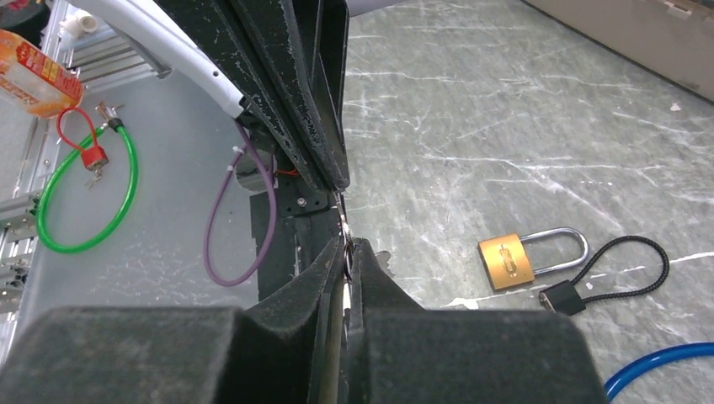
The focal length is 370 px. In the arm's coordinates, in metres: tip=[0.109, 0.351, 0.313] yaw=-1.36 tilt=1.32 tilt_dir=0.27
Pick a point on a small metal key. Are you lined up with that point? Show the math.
Small metal key: pixel (346, 246)
Spot straight below the gripper: (417, 328)
Gap right in the image ≈ 0.002 m
Gap up in the image ≈ -0.004 m
Image right, in the arm's axes = (cos(yaw), sin(yaw)) = (cos(-1.36), sin(-1.36)) = (0.209, -0.978)
Image up, in the arm's axes = (-sin(yaw), cos(yaw)) = (0.978, 0.209)
Move = gap right × image right + gap up × image up = 0.002 × (0.209, -0.978) + (-0.004) × (0.978, 0.209) = (-0.003, -0.003) m
New position = tip + move = (0.109, 0.351) + (-0.003, -0.003) = (0.106, 0.348) m
Distance to move = √((-0.003)² + (-0.003)²) = 0.004 m
Lined up (within 0.02 m)? 0.004 < 0.02, so yes
